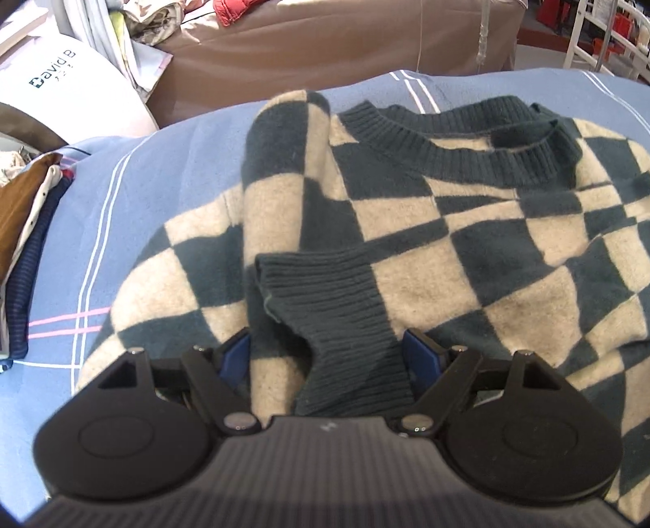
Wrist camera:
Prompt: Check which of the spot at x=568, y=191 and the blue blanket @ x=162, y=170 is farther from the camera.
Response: the blue blanket @ x=162, y=170

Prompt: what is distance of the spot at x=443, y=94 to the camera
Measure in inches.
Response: 9.6 in

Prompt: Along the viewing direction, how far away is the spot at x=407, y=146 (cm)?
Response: 20.0 cm

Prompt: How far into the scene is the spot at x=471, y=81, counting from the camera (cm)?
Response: 25.8 cm

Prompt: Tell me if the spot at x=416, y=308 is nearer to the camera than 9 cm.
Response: nope

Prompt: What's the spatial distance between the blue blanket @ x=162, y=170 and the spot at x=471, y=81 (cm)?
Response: 33.0 cm

